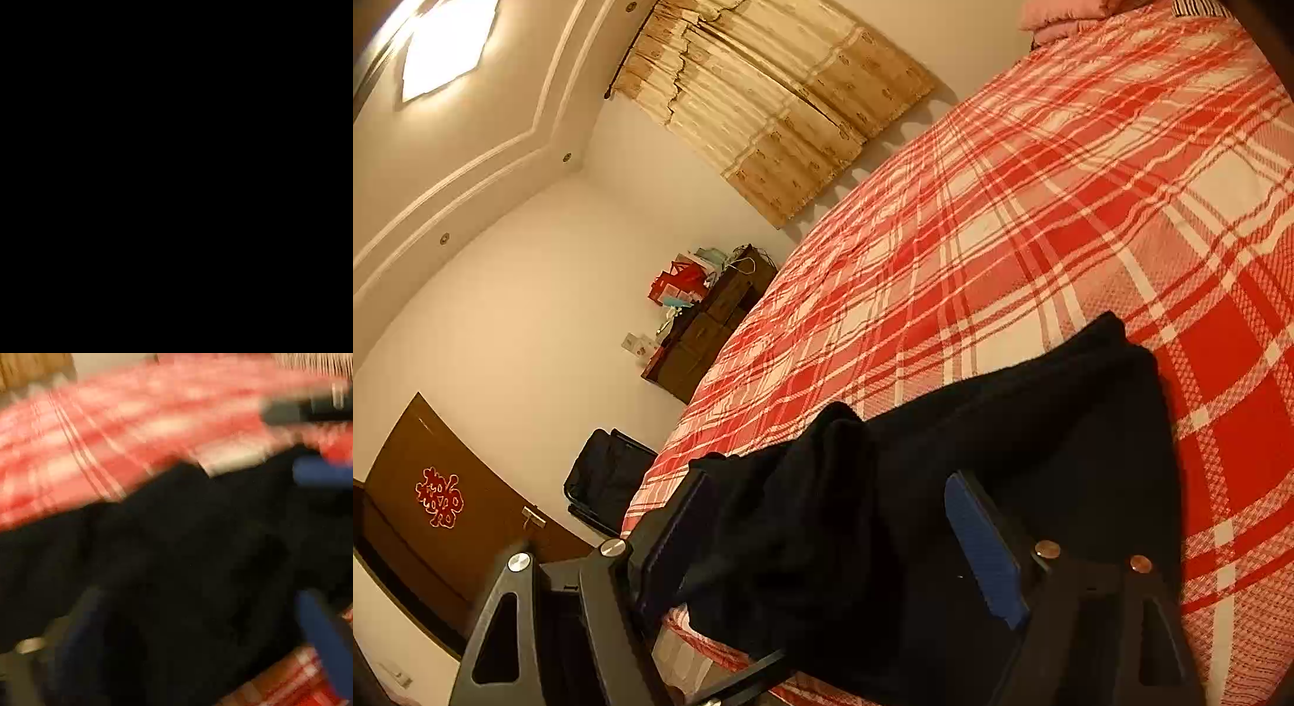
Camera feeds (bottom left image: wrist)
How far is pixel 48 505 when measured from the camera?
0.905 feet

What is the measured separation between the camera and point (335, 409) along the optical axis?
0.10m

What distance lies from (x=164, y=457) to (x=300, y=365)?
0.82 m

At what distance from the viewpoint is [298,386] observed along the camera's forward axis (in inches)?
21.25

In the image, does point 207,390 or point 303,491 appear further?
point 207,390

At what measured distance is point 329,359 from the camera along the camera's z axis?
0.67 meters

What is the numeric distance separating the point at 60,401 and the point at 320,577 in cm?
99.2

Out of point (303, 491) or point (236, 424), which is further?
point (236, 424)

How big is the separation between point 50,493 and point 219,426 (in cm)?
25.3

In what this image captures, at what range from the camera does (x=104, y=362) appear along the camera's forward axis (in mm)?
1902

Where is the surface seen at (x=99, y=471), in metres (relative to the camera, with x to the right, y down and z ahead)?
(-0.096, -0.071, 0.318)

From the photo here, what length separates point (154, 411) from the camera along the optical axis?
0.48 meters

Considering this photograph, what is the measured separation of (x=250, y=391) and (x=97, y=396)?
47.2cm

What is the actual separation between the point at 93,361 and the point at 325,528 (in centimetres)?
232.7

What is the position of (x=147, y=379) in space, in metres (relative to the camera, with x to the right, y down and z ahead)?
(-0.110, -0.519, 0.825)

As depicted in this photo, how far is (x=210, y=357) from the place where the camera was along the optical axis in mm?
1092

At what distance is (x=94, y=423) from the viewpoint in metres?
0.49

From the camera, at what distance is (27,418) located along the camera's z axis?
2.363ft

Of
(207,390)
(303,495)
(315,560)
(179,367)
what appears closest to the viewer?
(315,560)

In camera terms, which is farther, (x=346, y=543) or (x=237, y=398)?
(x=237, y=398)

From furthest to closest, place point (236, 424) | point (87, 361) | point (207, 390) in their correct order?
1. point (87, 361)
2. point (207, 390)
3. point (236, 424)

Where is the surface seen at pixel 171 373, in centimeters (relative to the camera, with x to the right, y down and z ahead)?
(-2.9, -55.8, 84.8)

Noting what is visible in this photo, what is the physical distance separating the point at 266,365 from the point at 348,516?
0.90 m
